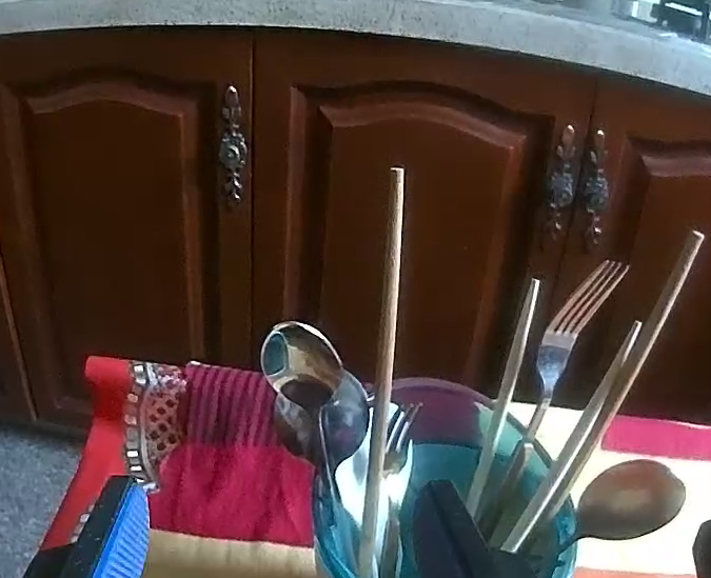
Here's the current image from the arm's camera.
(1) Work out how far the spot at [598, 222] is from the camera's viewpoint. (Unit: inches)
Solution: 30.3 in.
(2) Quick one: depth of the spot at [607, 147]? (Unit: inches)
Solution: Around 28.5 in.
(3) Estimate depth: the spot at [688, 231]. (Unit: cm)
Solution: About 76.2 cm.
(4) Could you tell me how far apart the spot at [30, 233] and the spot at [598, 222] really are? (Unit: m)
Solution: It comes to 0.777 m.
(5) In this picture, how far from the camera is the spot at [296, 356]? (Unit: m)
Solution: Its depth is about 0.227 m.
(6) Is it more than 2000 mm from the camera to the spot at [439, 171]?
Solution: No
